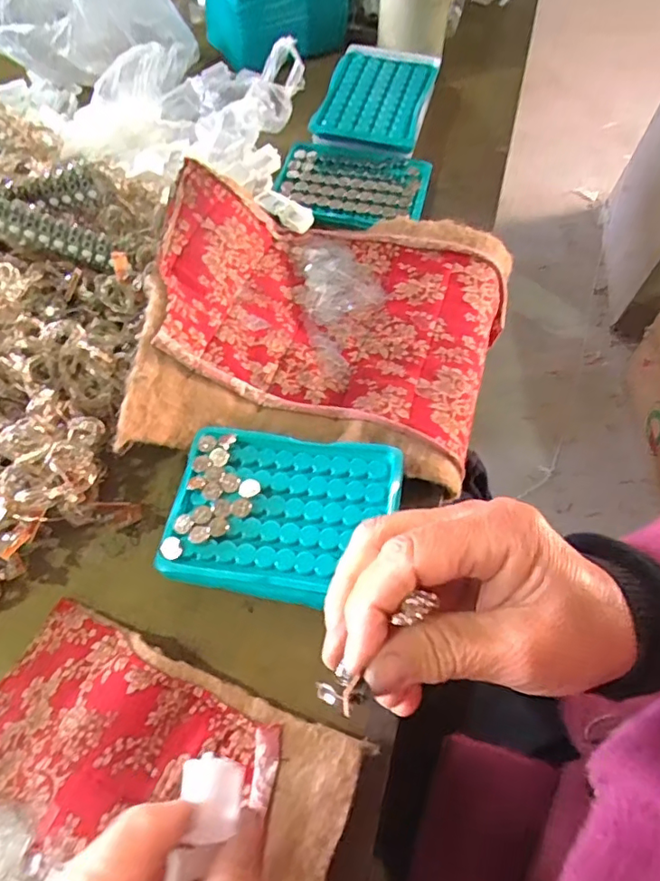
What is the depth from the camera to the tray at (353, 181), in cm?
48.8
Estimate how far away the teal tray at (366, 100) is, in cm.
52.0
